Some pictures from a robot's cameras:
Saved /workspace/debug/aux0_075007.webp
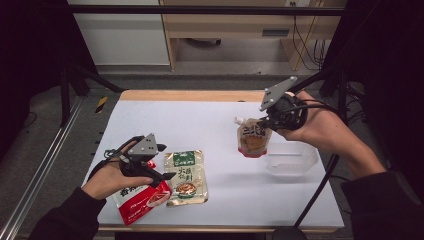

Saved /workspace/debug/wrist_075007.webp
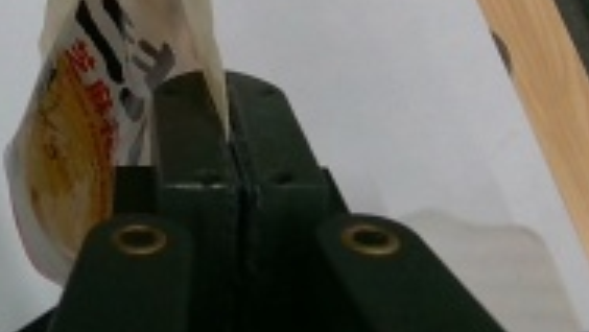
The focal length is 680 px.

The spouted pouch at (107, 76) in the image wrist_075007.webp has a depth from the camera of 5 inches.
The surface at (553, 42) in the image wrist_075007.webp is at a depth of 21 inches.
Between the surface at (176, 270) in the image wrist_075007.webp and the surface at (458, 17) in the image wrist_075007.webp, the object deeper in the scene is the surface at (458, 17) in the image wrist_075007.webp.
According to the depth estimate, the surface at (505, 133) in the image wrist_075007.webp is 19 inches from the camera.
